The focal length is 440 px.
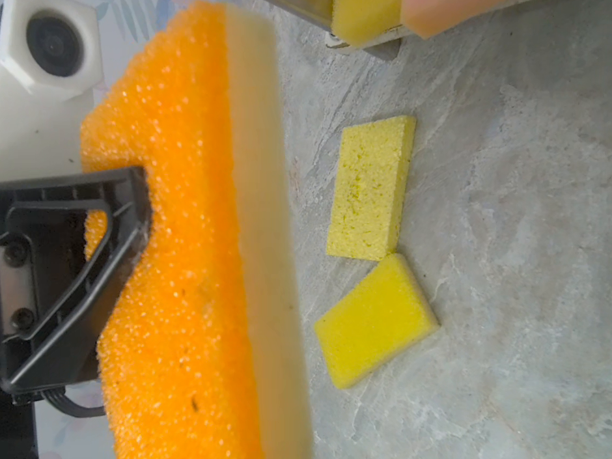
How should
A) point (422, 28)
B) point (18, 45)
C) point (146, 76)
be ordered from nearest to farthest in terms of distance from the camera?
point (146, 76), point (18, 45), point (422, 28)

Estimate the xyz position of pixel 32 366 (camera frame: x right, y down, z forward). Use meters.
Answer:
(-0.087, 0.040, 0.124)

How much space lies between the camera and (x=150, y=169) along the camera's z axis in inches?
4.06

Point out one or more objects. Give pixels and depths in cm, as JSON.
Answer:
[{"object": "sponge", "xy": [188, 305], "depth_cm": 9.2}]

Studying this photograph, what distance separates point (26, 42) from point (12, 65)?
0.033ft

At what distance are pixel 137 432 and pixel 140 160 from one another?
7.0 cm

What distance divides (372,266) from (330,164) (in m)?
0.125

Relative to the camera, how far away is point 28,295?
130mm

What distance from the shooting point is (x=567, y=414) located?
0.966 feet

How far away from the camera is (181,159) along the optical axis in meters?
0.093

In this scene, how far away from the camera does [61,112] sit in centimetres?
17.1

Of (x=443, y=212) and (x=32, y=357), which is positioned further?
(x=443, y=212)

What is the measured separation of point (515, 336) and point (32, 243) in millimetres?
312

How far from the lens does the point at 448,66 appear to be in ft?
1.336

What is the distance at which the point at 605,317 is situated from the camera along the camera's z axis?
0.959 feet

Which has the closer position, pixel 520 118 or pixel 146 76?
pixel 146 76

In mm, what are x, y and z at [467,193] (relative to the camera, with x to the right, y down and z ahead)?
(124, -24, 374)

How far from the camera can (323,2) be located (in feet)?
1.273
